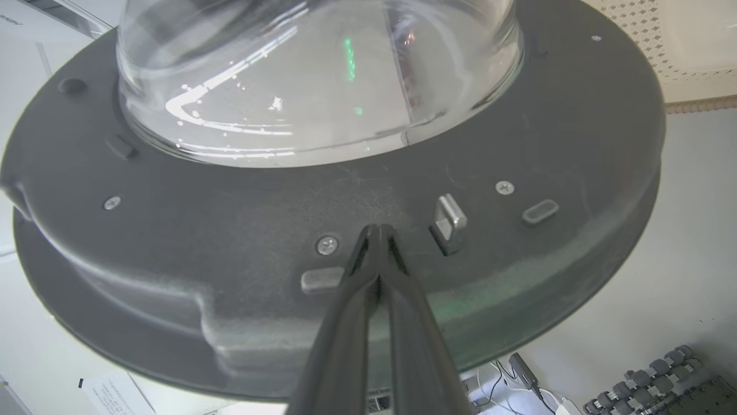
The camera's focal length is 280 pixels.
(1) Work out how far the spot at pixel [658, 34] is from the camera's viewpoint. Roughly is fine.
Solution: 33 centimetres
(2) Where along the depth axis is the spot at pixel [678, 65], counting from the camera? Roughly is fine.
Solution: 34 centimetres
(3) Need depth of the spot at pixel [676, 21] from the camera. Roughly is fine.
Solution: 32 centimetres
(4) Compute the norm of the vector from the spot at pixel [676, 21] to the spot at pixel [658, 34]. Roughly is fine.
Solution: 2 centimetres
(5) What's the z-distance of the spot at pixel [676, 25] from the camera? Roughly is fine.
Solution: 32 centimetres
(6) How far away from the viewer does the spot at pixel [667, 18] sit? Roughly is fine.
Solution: 32 centimetres
